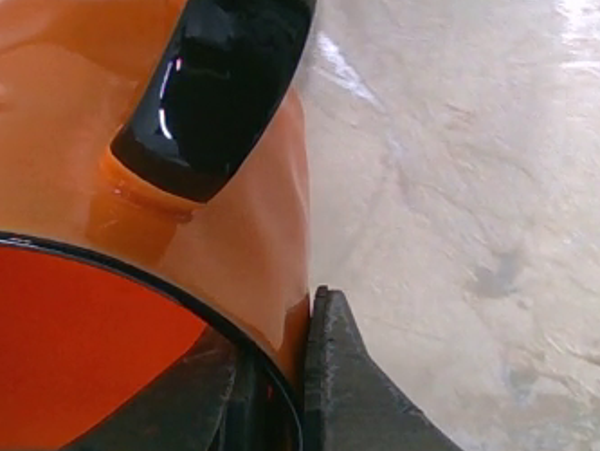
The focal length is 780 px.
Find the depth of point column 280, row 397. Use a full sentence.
Point column 280, row 397 is at a depth of 115 mm.
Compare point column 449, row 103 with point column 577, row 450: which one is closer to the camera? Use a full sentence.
Of point column 449, row 103 and point column 577, row 450, nearest the camera position is point column 449, row 103.
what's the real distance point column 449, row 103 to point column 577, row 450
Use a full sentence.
The distance separating point column 449, row 103 and point column 577, row 450 is roughly 182 mm.
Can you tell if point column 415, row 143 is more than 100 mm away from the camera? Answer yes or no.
Yes
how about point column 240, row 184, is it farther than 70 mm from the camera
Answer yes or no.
Yes
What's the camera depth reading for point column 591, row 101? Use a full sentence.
The photo places point column 591, row 101 at a depth of 193 mm.
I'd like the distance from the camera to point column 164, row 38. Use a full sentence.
The distance from the camera to point column 164, row 38 is 130 mm.
